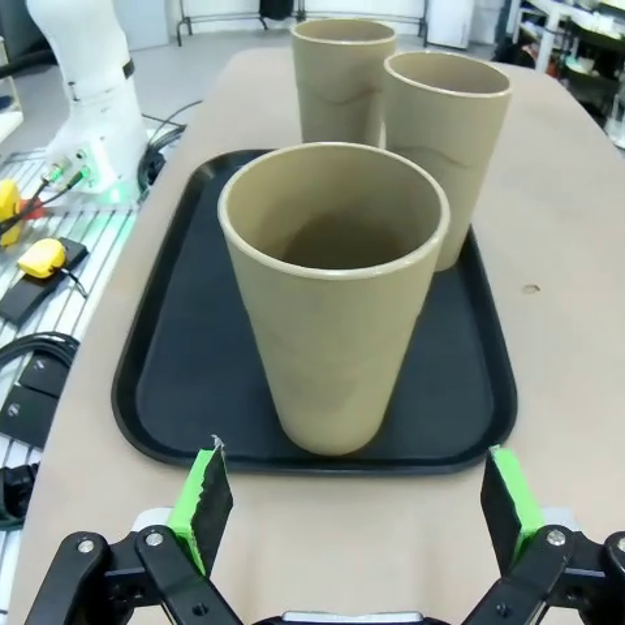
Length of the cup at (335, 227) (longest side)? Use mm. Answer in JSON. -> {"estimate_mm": 130}
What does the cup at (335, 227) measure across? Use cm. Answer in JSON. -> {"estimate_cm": 7.4}
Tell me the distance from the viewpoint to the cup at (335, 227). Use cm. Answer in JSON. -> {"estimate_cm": 22.9}
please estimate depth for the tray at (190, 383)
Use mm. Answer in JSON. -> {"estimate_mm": 301}
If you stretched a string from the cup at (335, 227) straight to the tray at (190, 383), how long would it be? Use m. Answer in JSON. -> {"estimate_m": 0.149}
